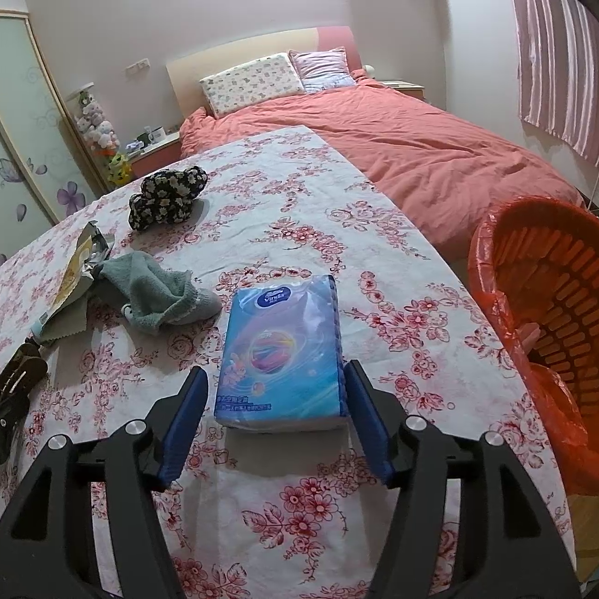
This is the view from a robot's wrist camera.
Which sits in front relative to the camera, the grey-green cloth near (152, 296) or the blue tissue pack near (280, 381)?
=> The blue tissue pack.
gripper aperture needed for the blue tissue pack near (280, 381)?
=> 2.0 inches.
